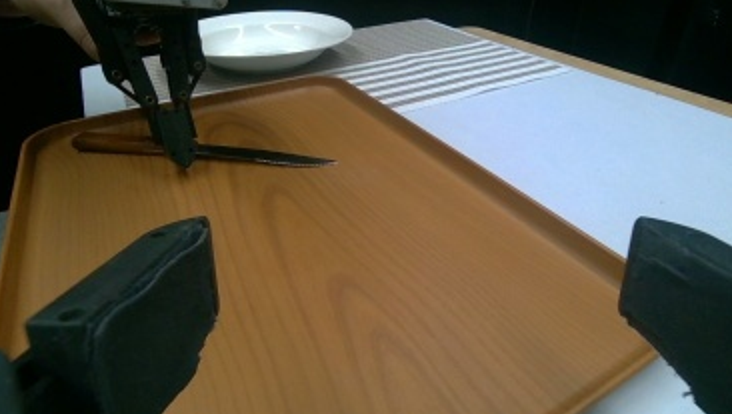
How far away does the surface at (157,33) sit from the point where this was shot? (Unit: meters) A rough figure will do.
It's 0.29 meters away.

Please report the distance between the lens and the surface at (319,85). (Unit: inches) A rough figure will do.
Estimated at 17 inches.

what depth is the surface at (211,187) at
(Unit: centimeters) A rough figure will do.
29 centimeters, roughly.

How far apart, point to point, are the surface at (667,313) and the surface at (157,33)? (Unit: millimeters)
Estimated: 318 millimeters.

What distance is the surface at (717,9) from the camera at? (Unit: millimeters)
Approximately 1027 millimeters.

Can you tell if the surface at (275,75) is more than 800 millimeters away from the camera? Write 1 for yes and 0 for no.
0

